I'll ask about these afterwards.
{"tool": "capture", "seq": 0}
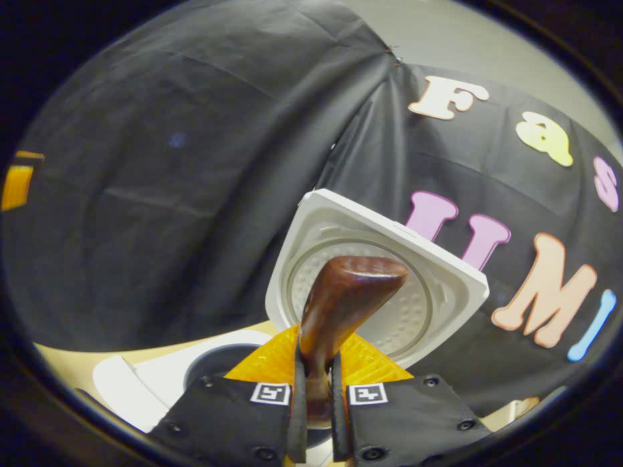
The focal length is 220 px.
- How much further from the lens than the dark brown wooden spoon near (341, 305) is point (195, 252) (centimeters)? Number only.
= 62.6
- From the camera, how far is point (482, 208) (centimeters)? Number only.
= 44.4
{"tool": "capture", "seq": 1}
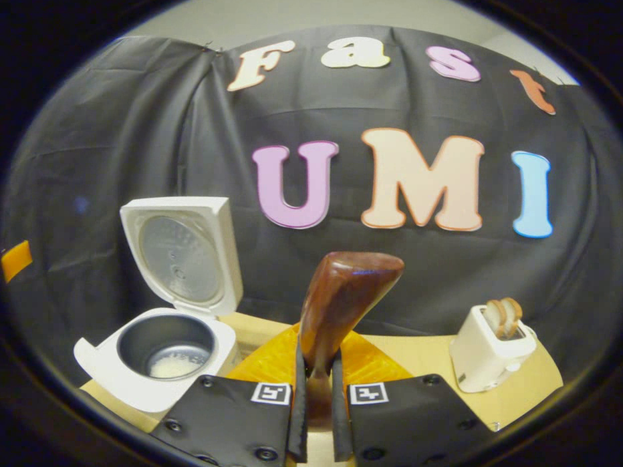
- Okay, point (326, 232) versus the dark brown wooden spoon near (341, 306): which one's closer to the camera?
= dark brown wooden spoon near (341, 306)
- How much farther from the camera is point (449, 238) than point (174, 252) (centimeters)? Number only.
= 23.2
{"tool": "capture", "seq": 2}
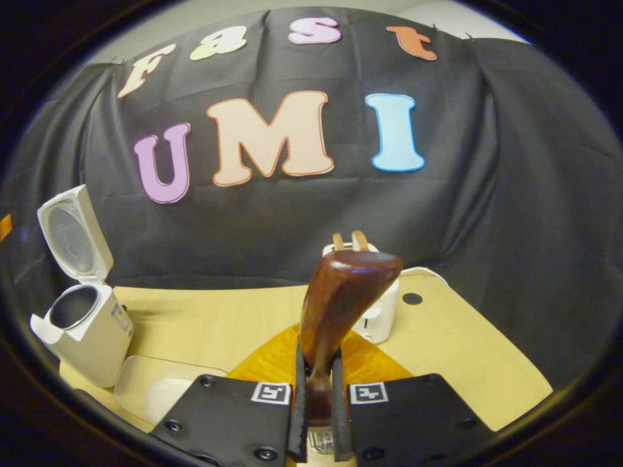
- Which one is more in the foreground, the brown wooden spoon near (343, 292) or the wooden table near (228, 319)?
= brown wooden spoon
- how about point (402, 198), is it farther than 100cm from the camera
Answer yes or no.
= no
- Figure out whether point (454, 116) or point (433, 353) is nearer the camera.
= point (433, 353)
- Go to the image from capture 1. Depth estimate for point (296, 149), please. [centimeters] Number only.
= 59.2
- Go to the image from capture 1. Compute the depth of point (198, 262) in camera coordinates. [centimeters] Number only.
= 28.5
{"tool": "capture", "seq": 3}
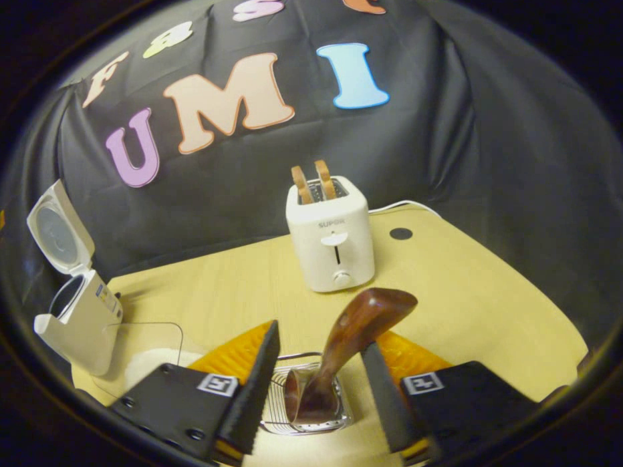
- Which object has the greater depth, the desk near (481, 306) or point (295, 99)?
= point (295, 99)
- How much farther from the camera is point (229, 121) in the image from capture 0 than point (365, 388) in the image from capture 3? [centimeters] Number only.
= 38.1
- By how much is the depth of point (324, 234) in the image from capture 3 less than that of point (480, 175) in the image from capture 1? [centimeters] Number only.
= 15.8
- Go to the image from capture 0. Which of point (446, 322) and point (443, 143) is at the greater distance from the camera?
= point (443, 143)
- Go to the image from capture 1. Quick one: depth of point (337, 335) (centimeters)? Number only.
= 8.1
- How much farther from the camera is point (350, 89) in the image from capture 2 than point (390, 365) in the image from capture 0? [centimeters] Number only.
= 45.7
